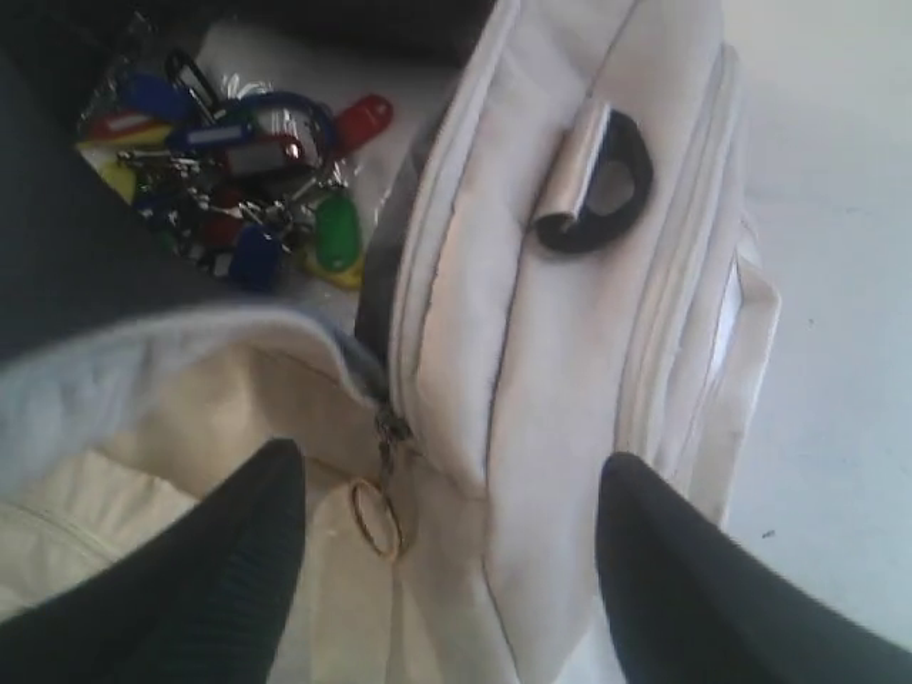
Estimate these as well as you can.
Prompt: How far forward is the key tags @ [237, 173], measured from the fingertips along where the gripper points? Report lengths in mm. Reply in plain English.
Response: Moving straight along its axis, the tool tip reaches the level of the key tags @ [237, 173] after 362 mm.

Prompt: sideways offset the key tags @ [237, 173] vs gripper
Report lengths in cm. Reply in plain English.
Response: Measured sideways from the fingers, the position of the key tags @ [237, 173] is 14 cm to the left.

